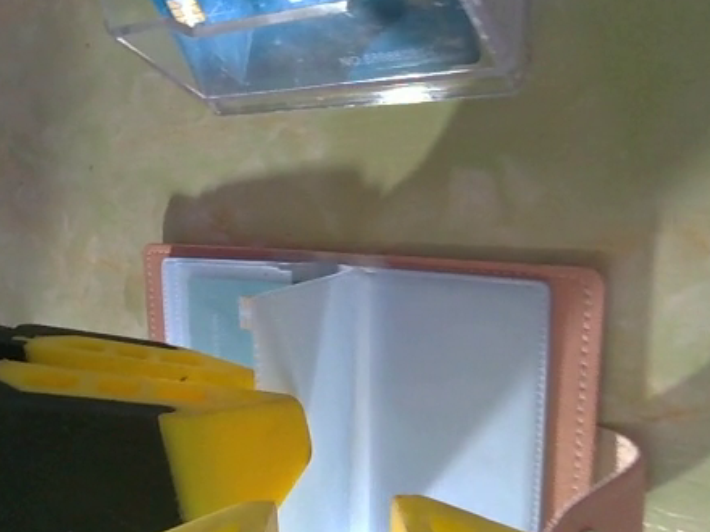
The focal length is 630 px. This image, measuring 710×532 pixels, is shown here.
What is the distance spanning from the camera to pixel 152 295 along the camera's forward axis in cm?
23.7

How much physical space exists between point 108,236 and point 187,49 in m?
0.10

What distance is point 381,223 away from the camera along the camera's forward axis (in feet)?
0.61

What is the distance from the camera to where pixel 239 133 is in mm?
210

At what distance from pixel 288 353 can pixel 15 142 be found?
0.657 ft

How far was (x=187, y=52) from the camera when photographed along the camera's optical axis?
0.572 ft

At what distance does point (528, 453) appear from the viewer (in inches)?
6.34

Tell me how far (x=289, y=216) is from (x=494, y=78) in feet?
0.25

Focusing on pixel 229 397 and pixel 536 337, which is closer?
pixel 229 397

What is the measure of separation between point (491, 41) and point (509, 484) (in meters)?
0.11

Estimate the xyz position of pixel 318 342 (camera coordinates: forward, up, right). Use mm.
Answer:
(164, -20, -10)

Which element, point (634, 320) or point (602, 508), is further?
point (634, 320)

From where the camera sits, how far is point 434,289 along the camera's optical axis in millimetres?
169

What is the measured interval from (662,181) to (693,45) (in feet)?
0.10

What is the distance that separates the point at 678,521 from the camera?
0.506 ft

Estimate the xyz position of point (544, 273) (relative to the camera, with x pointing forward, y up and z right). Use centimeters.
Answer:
(16.2, -0.2, 4.8)

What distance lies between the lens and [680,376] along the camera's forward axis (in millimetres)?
151

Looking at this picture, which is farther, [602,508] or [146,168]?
[146,168]

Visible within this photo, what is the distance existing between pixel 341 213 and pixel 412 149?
3.0 cm

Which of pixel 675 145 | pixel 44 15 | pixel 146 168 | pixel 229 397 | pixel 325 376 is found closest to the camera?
pixel 229 397

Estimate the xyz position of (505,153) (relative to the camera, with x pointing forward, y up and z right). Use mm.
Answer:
(167, 29, 39)

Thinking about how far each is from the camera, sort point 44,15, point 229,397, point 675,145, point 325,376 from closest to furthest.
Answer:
point 229,397 < point 675,145 < point 325,376 < point 44,15

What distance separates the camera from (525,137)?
16.4cm
